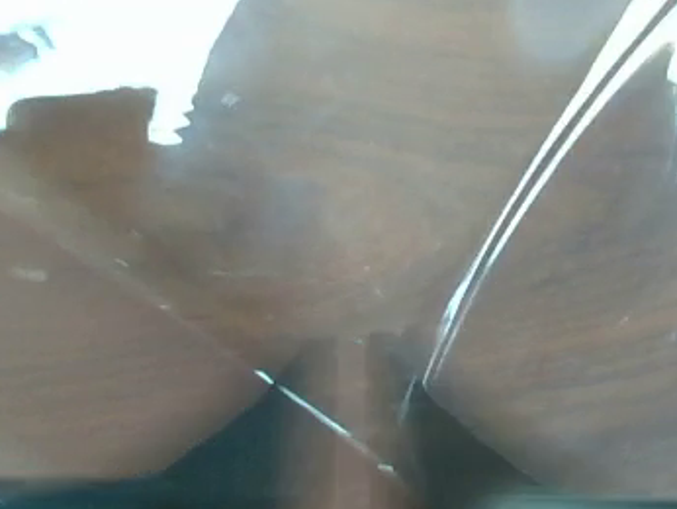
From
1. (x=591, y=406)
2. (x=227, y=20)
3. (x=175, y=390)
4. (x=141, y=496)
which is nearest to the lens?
(x=141, y=496)

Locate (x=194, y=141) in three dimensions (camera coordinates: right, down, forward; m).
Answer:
(-0.038, -0.029, 0.203)

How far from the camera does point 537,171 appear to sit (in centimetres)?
21.9

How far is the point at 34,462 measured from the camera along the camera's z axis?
0.220m

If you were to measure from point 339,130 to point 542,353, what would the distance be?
0.093 metres

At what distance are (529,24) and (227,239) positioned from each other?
10.1 cm

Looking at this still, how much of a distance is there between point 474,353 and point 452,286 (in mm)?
22

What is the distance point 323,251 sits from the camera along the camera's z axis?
216 millimetres

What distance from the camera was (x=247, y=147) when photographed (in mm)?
206

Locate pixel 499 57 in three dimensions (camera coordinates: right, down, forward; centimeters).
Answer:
(4.4, -5.4, 20.9)

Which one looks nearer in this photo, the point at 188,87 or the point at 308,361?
the point at 188,87

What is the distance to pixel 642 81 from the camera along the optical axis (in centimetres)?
21.7

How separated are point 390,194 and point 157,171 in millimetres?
63

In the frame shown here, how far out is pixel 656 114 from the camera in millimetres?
220

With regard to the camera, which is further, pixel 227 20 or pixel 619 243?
pixel 619 243

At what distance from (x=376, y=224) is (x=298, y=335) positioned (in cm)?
3.9

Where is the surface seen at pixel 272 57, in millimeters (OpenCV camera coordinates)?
(-17, -51, 201)

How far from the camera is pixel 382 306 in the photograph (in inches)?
8.77

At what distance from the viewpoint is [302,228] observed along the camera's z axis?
8.41 inches

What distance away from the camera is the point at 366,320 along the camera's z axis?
0.732ft

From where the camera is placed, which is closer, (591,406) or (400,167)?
(400,167)

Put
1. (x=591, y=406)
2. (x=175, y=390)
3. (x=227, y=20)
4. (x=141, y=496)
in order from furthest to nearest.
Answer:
(x=591, y=406)
(x=175, y=390)
(x=227, y=20)
(x=141, y=496)

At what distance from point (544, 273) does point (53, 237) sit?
0.455 ft
